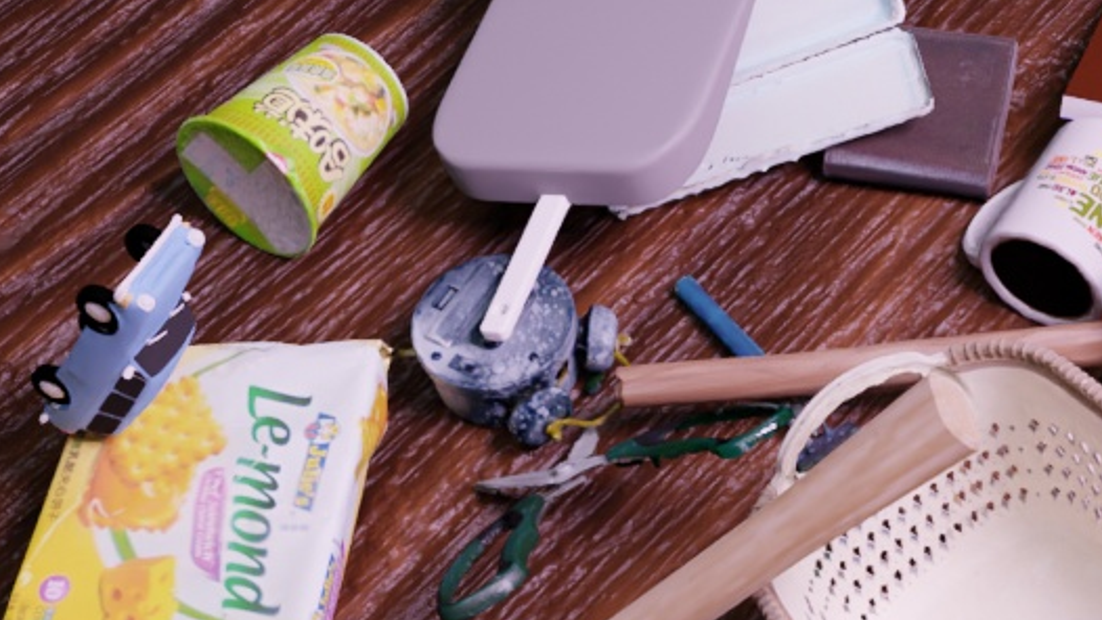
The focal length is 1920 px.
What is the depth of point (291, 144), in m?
1.065
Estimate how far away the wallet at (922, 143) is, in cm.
112.6
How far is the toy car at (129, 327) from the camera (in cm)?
93.1
